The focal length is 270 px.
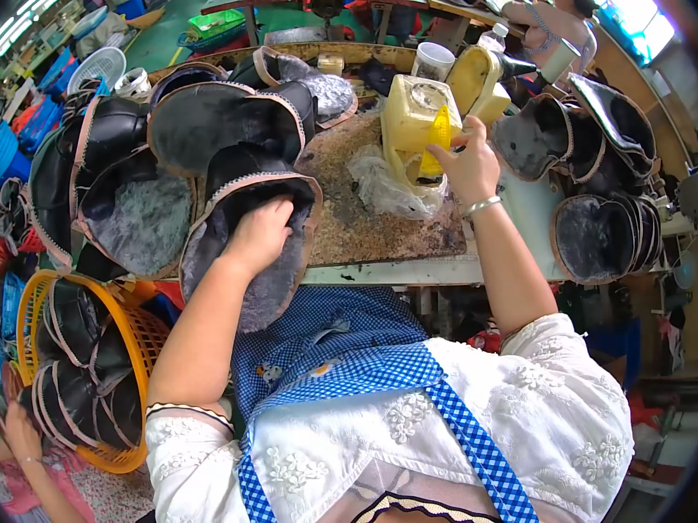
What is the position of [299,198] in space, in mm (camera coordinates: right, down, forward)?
(-76, -98, 405)

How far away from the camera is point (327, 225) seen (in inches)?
16.60

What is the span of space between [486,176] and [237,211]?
0.354m

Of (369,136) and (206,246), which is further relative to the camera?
(369,136)

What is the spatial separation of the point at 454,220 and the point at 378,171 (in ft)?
0.533

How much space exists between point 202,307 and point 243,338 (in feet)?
1.038

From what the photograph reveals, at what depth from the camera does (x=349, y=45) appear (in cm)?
47.9

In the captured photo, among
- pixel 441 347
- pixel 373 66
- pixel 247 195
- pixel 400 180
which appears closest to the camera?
pixel 441 347

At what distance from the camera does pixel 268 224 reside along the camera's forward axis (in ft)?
1.060

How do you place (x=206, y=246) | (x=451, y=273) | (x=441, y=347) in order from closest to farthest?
(x=441, y=347)
(x=206, y=246)
(x=451, y=273)

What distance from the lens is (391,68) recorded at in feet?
1.708

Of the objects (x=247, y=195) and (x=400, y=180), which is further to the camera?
(x=400, y=180)

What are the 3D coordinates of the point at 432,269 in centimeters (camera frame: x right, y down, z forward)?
(14.6, 1.4, 45.4)

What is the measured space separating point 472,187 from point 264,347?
0.486 meters

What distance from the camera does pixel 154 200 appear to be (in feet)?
1.228

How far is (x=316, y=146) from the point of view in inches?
17.75

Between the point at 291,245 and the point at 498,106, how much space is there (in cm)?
54.7

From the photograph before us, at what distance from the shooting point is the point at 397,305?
1.827 feet

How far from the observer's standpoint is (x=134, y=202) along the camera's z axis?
0.360 metres

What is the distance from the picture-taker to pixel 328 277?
435 millimetres

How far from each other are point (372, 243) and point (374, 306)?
177mm

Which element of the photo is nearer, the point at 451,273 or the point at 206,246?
the point at 206,246

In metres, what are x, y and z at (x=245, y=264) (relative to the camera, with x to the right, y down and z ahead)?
(-0.123, 0.004, 0.304)
